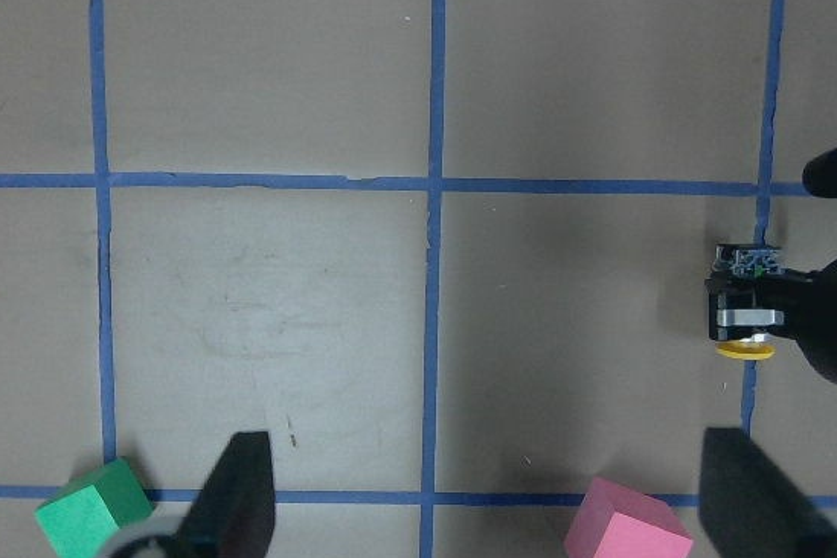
Suppose someone exchanges the positions of the pink cube at [627, 543] and the green cube at [105, 500]; where would the pink cube at [627, 543] sit relative to the green cube at [105, 500] in the photo, right or left?
left
Poking the pink cube at [627, 543] so it drifts toward the green cube at [105, 500]: right or left side, as the camera sees it?
right
